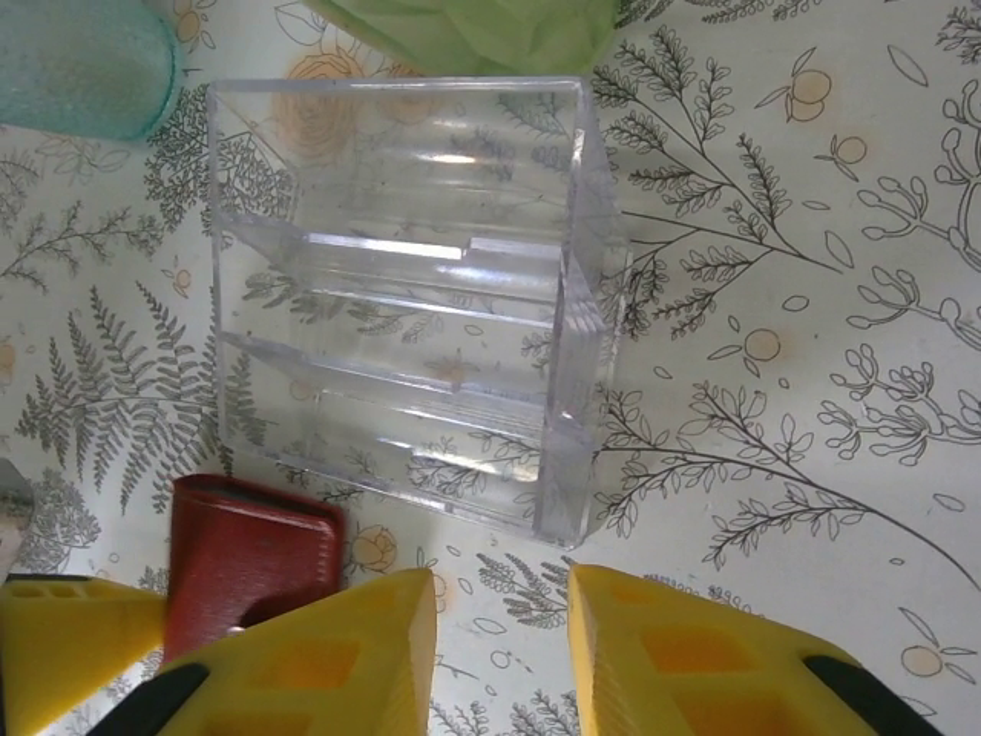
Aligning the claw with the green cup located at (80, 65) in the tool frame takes 14 cm left and 8 cm up.
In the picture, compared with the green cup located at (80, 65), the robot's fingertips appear lower.
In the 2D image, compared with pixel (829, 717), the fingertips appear higher.
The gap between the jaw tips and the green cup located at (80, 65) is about 23 cm.
